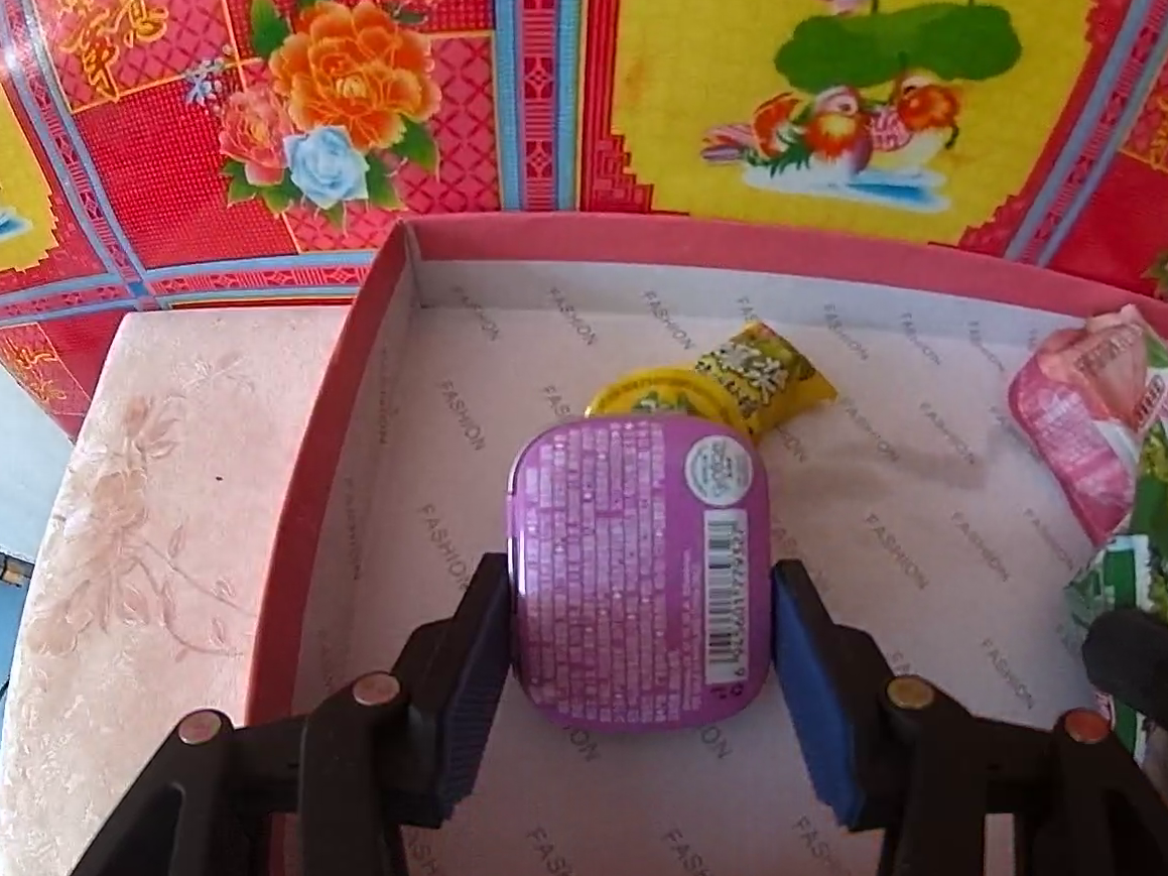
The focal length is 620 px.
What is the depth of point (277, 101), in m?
0.117
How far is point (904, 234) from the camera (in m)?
0.157
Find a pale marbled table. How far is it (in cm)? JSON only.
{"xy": [150, 492], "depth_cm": 12.8}
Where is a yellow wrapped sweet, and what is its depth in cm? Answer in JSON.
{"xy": [760, 371], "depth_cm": 14.2}
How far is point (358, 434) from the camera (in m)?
0.129
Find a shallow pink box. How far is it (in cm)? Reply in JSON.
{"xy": [332, 452], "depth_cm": 11.7}
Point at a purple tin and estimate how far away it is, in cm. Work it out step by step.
Position in the image: (639, 573)
Edges: (512, 576), (769, 567)
Size in pixels = √((769 − 512)² + (576 − 567)²) = 257 px
Physical size ≈ 4.6 cm
Depth = focal length × physical size / size in pixels = 620 × 4.6 / 257 = 11.1 cm
